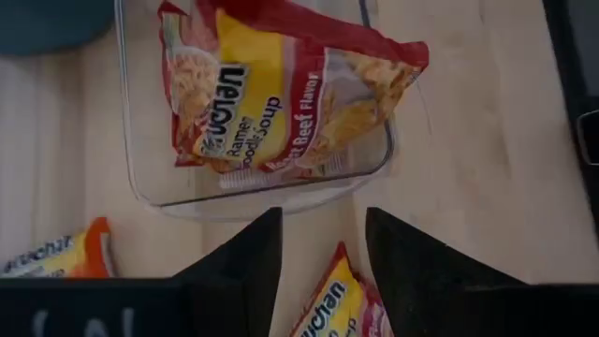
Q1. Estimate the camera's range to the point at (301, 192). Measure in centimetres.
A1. Somewhere near 27.6 cm.

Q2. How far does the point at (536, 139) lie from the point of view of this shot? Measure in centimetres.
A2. It's about 27.2 cm away.

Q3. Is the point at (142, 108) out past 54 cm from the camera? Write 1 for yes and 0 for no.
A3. 0

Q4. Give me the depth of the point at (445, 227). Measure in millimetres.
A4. Its depth is about 266 mm.

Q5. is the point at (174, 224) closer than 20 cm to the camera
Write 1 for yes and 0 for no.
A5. 0

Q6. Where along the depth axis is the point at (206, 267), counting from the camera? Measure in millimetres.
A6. It's roughly 64 mm from the lens.

